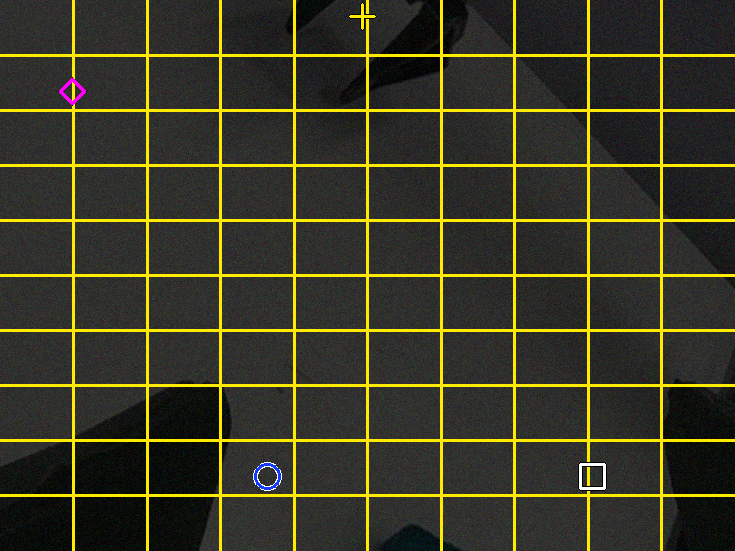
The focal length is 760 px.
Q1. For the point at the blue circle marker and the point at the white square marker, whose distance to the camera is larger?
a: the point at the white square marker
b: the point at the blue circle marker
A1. a

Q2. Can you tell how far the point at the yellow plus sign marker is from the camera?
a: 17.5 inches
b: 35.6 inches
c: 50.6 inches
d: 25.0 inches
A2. d

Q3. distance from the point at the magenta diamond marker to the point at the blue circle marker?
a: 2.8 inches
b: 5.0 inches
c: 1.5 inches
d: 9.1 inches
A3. d

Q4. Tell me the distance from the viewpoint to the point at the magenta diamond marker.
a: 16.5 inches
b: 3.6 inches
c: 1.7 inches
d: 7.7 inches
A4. a

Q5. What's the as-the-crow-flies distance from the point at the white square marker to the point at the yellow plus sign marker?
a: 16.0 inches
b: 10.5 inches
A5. a

